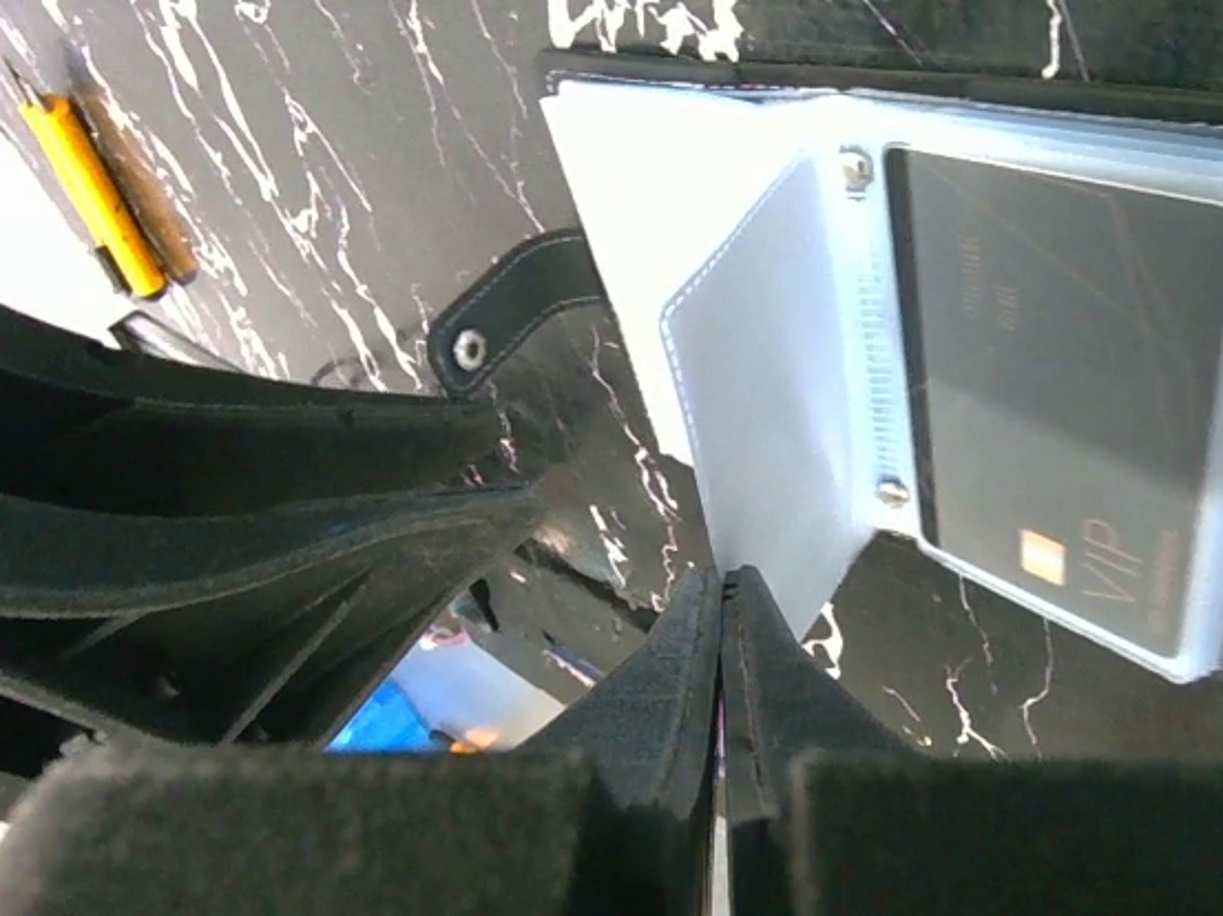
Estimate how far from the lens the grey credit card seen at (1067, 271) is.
13.6 cm.
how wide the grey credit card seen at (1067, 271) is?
5.0 cm.
